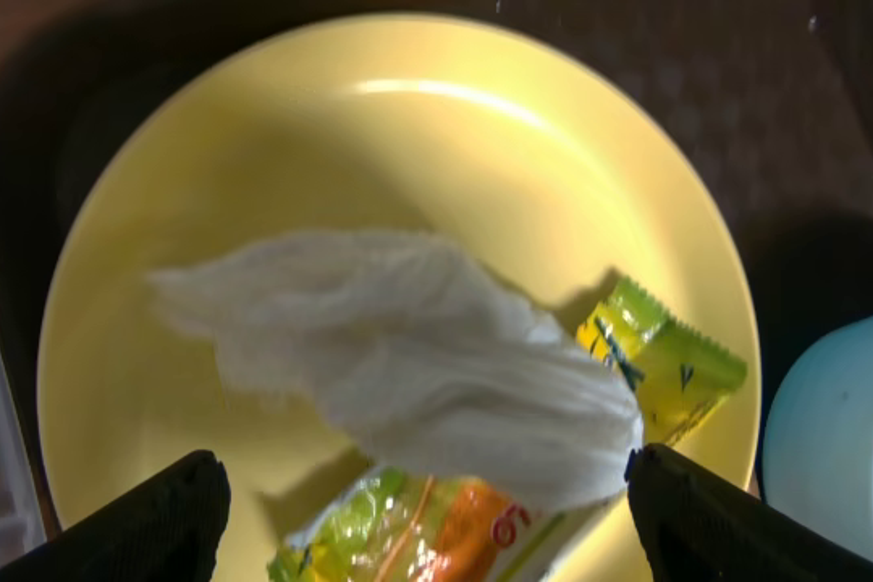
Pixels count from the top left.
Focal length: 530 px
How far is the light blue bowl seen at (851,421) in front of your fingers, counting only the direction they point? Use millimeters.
Around 37 millimeters
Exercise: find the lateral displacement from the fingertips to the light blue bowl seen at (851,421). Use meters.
Right 0.113 meters
